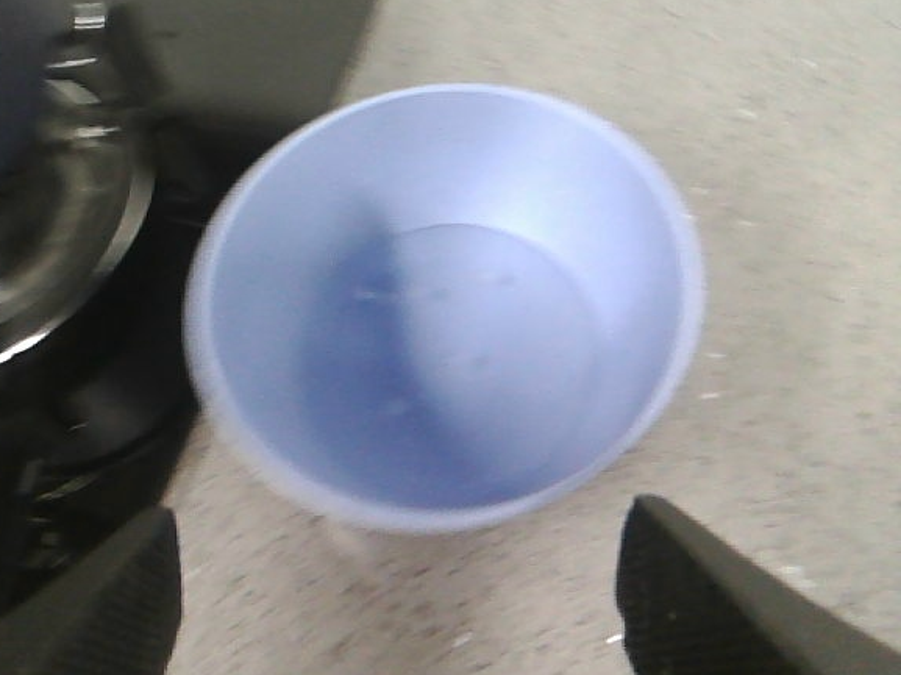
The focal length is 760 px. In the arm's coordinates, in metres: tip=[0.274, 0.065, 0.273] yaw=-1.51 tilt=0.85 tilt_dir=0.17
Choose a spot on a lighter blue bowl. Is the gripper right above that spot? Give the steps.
Lighter blue bowl: at (444, 303)
Spot straight below the gripper: (471, 661)
Offset right in the picture ≈ 0.000 m
Offset up in the picture ≈ 0.126 m
Picture right, in the arm's axes = (cos(yaw), sin(yaw)) = (cos(-1.51), sin(-1.51)) = (0.061, -0.998)
Picture up, in the arm's axes = (-sin(yaw), cos(yaw)) = (0.998, 0.061)
Move = offset right · picture right + offset up · picture up = 0.000 · (0.061, -0.998) + 0.126 · (0.998, 0.061) = (0.126, 0.008) m
Target = tip + move = (0.274, 0.065) + (0.126, 0.008) = (0.400, 0.073) m
Distance to move = √(0.126² + 0.008²) = 0.126 m
Lined up (within 0.02 m)? 0.126 ≥ 0.02, so no
